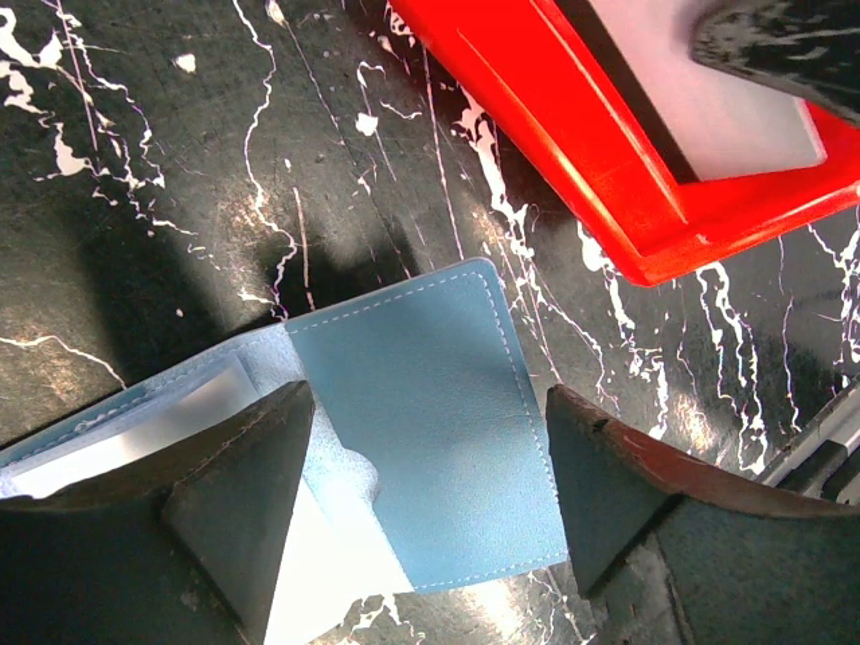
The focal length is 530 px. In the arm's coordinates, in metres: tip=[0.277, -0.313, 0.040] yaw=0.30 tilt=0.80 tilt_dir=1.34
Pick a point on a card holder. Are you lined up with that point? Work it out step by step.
Card holder: at (403, 351)
Going straight down, the gripper lands at: (425, 395)
Offset right in the image: about -0.006 m
Offset up in the image: about 0.013 m
Image right, in the arm's axes = (cos(yaw), sin(yaw)) = (cos(0.30), sin(0.30)) = (0.955, 0.296)
Image up, in the arm's axes = (-sin(yaw), cos(yaw)) = (-0.296, 0.955)
Move = offset right * image right + offset up * image up = -0.006 * (0.955, 0.296) + 0.013 * (-0.296, 0.955) = (-0.010, 0.011) m
New position = tip + move = (0.277, -0.313) + (-0.010, 0.011) = (0.267, -0.302) m
Distance to move = sqrt((-0.010)^2 + 0.011^2) = 0.015 m
Lined up (within 0.02 m)? 0.015 < 0.02, so yes
